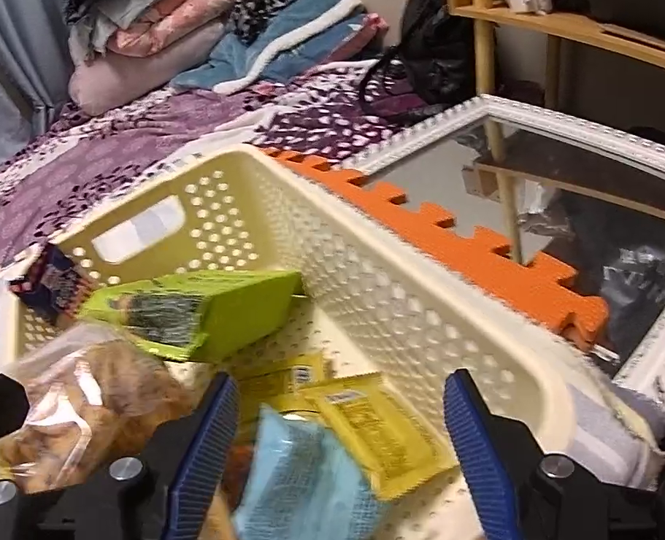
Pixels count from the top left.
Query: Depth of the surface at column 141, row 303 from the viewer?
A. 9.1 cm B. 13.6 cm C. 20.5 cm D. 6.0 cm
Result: C
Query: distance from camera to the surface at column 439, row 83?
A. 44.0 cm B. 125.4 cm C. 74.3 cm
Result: C
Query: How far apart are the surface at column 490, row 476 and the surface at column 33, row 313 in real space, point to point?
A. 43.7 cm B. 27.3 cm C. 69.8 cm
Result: B
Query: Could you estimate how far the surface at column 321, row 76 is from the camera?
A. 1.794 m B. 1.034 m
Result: B
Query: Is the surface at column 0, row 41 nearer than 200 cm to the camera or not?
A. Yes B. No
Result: A
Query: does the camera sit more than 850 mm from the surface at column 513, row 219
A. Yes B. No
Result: B
